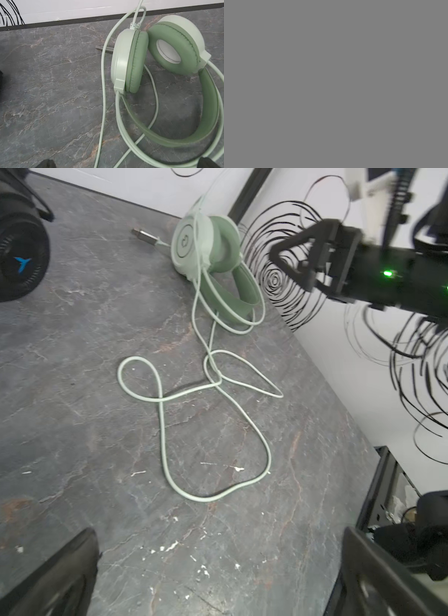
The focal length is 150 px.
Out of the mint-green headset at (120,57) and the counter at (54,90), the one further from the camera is the counter.
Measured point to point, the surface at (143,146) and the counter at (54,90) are eight inches apart.
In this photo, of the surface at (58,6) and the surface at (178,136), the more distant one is the surface at (58,6).
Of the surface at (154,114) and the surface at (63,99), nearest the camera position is the surface at (154,114).
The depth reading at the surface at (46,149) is eleven inches.
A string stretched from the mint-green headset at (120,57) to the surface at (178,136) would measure six inches.
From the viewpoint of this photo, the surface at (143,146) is ten inches away.
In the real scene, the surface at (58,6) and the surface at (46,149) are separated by thirteen inches, point to point.
